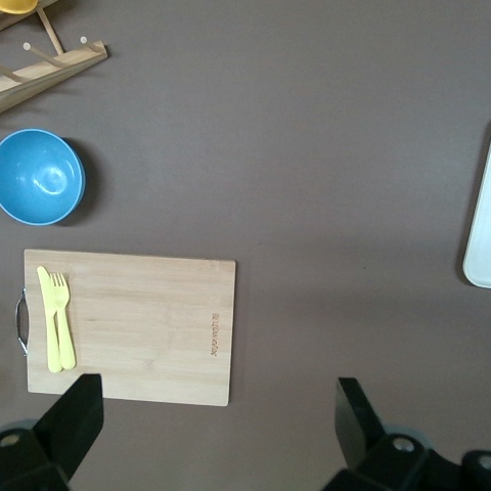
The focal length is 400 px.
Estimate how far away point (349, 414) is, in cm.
13.0
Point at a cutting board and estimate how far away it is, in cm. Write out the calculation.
Location: (151, 317)
Edges: (29, 321), (231, 333)
Apparent size = √((231 − 29)² + (333 − 321)²) = 202 px
True size ≈ 32.2 cm
Depth = focal length × true size / apparent size = 400 × 32.2 / 202 = 63.8 cm
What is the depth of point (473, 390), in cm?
63.7
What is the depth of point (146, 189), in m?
0.606
